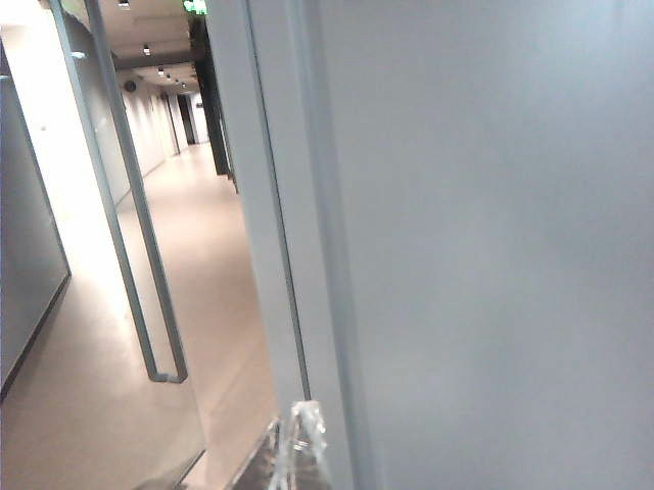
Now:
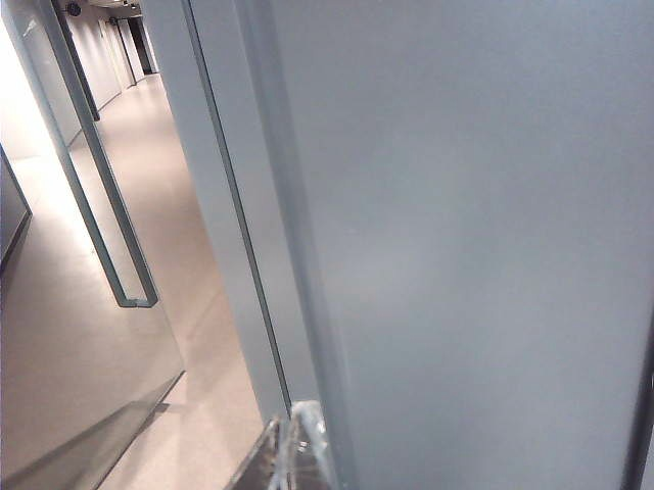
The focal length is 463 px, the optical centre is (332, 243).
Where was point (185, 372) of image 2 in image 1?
[206, 451]
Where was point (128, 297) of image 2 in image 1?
[159, 371]
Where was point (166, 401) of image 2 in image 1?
[184, 482]
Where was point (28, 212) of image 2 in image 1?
[68, 273]
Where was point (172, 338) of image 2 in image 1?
[195, 413]
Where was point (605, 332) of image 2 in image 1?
out of view
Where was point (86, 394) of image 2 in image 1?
[107, 468]
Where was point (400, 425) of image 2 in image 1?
out of view
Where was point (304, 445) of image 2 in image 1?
on the gripper
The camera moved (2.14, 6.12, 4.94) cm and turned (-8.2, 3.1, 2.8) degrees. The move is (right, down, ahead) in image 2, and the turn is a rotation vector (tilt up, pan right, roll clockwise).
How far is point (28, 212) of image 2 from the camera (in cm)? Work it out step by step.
Match in image 1: (68, 273)
Lens distortion: small
Without the rotation = (68, 273) rotated by (8.2, -3.1, -2.8) degrees = (34, 220)
Parallax in y = 220 - 212 = 8 px, too small to triangulate
Depth ~ 372.9 cm
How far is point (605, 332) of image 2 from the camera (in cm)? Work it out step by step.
Match in image 1: out of view, so can't triangulate
Depth ~ 26.7 cm
